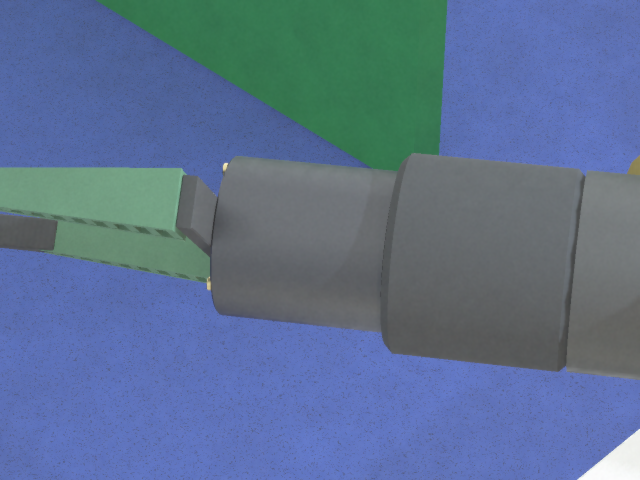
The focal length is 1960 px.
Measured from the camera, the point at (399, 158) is 216 centimetres away.
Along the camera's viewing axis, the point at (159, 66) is 236 centimetres out.
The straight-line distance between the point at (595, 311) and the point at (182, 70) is 172 centimetres.
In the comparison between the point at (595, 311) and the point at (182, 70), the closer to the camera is the point at (595, 311).
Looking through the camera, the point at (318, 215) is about 70 centimetres away.
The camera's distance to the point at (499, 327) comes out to 68 centimetres.
